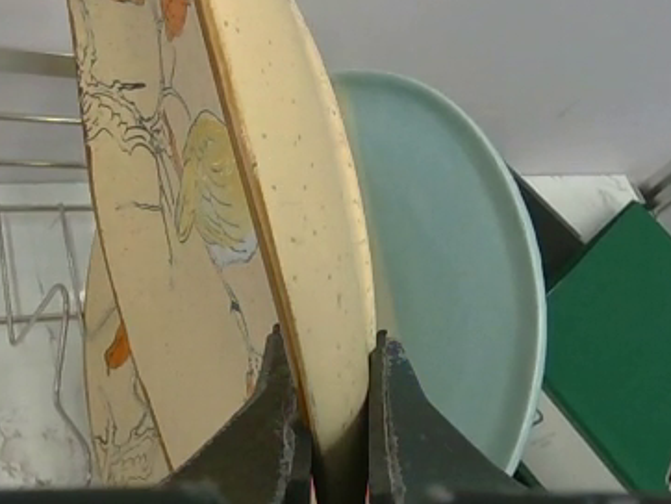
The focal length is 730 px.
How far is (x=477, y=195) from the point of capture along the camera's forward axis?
24.2 cm

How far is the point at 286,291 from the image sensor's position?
103mm

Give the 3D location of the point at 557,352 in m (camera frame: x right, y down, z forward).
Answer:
(0.124, 0.056, 0.401)

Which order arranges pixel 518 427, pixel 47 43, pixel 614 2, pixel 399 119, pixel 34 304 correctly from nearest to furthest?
pixel 518 427 → pixel 399 119 → pixel 47 43 → pixel 34 304 → pixel 614 2

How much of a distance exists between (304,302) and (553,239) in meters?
0.46

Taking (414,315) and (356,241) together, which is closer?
(356,241)

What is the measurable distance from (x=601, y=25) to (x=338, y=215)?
0.39 meters

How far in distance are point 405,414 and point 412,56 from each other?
1.115 feet

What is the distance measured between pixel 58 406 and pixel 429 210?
0.668ft

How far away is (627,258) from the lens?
524 millimetres

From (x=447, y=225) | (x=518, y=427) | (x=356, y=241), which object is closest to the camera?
(x=356, y=241)

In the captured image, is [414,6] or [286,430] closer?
[286,430]

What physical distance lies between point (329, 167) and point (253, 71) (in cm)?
1.9

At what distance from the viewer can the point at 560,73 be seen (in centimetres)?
47.6

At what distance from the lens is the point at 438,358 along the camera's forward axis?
0.807 feet

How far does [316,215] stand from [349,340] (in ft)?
0.07

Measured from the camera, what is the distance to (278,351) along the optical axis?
123 mm

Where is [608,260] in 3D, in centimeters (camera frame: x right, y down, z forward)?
(19.3, 0.6, 50.5)

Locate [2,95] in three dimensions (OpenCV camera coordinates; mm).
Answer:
(-149, -70, 328)

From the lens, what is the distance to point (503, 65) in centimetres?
44.8

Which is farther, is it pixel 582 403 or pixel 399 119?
pixel 582 403

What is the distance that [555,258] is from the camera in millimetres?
519

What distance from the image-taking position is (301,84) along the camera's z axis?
4.44 inches
